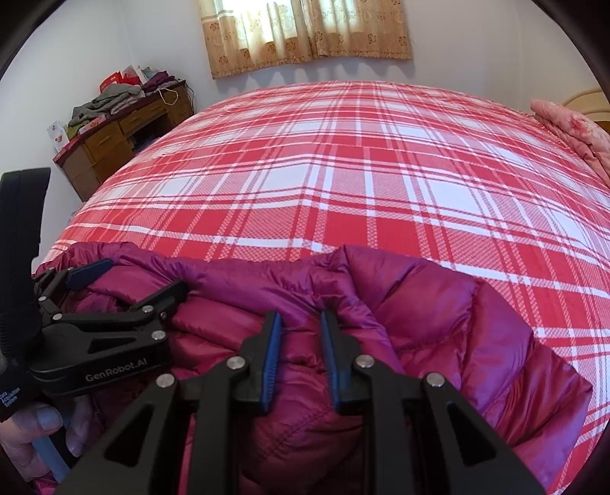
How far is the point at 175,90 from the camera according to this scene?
51.63 inches

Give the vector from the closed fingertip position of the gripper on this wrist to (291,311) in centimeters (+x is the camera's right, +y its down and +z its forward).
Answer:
(-0.4, -1.1, -1.5)

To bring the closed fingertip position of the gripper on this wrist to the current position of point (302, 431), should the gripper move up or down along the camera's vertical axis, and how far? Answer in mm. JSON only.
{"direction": "down", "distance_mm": 28}

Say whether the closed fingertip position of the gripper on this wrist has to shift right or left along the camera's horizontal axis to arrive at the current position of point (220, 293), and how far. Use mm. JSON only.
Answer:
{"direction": "left", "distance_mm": 44}

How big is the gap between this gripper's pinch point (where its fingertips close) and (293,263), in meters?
0.035

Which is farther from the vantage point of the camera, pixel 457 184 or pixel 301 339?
pixel 457 184

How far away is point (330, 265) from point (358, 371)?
0.214ft

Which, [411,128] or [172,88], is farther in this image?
[172,88]

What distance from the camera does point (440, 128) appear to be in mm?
265

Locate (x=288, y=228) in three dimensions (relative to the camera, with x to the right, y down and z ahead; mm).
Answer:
(-6, -22, 162)

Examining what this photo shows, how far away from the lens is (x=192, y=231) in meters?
0.181

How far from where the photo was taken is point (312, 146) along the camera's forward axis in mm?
250

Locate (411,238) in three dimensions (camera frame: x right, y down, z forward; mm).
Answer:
(75, -14, 138)

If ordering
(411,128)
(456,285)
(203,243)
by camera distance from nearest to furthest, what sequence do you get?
(456,285) → (203,243) → (411,128)

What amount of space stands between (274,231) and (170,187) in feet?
0.599

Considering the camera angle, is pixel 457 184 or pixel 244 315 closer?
pixel 244 315

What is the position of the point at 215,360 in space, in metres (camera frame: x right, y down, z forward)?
(-0.039, 0.048, 0.099)

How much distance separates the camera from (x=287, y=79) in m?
1.345

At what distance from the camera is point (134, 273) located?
0.136 m

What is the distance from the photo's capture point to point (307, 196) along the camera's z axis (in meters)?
0.184

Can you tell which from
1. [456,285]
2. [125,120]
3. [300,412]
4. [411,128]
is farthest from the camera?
[125,120]

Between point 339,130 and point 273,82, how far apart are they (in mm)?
1629

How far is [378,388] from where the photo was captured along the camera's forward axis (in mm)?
62

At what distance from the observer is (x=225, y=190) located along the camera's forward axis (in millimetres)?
216

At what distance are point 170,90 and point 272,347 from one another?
6.782 feet

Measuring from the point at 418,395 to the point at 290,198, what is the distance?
165 mm

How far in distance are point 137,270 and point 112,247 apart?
2.20 inches
